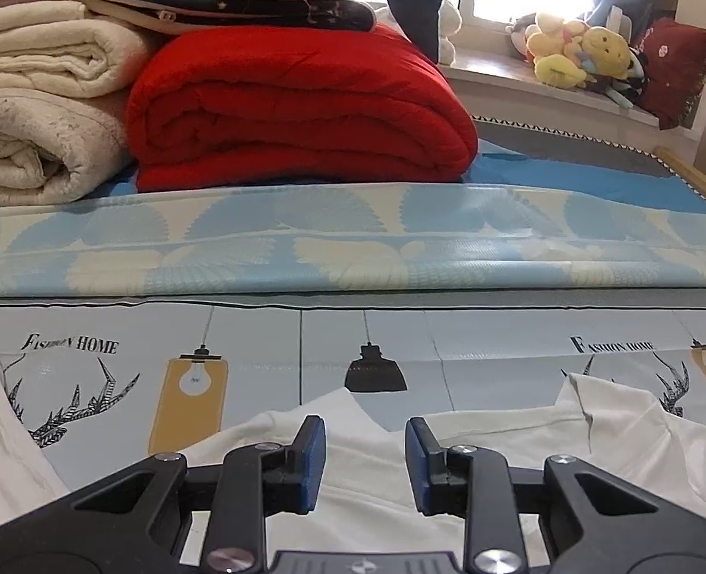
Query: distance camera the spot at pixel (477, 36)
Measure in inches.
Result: 67.1 in.
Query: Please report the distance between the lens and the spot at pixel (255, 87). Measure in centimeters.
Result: 62.0 cm.
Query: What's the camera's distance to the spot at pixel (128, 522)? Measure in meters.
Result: 0.063 m.
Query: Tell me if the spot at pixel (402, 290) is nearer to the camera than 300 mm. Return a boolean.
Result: False
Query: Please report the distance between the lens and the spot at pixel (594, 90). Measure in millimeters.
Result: 1228 mm.
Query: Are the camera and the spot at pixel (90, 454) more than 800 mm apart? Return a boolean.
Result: False
